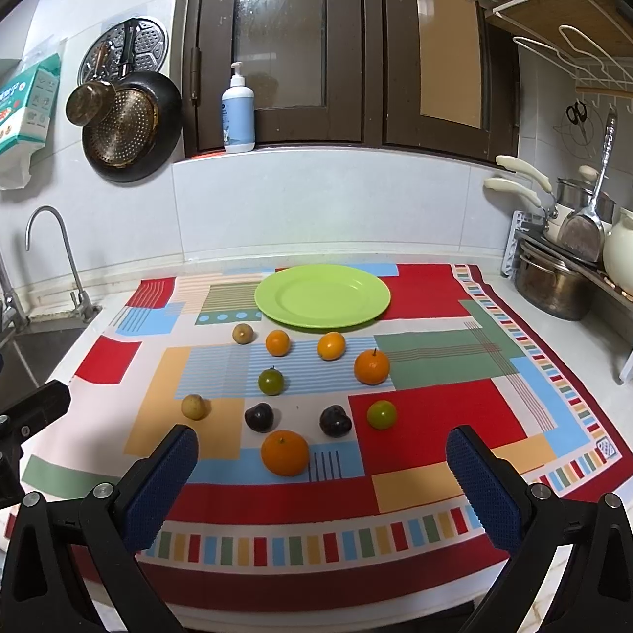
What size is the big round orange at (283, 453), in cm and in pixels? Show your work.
Actual size ≈ 4.0 cm
Edge pixels: (260, 453), (309, 453)
Apparent size = 309 − 260 = 49 px
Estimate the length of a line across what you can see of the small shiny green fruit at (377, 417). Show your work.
Actual size ≈ 3.0 cm
Edge pixels: (368, 422), (396, 408)
Apparent size = √((396 − 368)² + (422 − 408)²) = 31 px
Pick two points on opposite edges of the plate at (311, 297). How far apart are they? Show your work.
Actual size ≈ 21.6 cm
Edge pixels: (255, 296), (390, 296)
Apparent size = 390 − 255 = 135 px
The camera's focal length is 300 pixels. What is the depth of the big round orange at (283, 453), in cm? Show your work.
Depth = focal length × actual size ÷ apparent size = 300 × 4.0 ÷ 49 = 24.5 cm
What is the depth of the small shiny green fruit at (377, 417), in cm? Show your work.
Depth = focal length × actual size ÷ apparent size = 300 × 3.0 ÷ 31 = 29.0 cm
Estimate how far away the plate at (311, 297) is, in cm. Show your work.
Depth = focal length × actual size ÷ apparent size = 300 × 21.6 ÷ 135 = 48.0 cm
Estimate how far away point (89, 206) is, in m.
0.449
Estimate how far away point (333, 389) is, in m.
0.331
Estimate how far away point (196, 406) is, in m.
0.283
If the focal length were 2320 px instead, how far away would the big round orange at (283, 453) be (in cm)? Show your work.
Depth = focal length × actual size ÷ apparent size = 2320 × 4.0 ÷ 49 = 189.4 cm
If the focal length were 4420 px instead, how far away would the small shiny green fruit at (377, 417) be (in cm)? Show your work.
Depth = focal length × actual size ÷ apparent size = 4420 × 3.0 ÷ 31 = 427.7 cm
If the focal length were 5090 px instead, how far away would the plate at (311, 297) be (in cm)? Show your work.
Depth = focal length × actual size ÷ apparent size = 5090 × 21.6 ÷ 135 = 814.4 cm
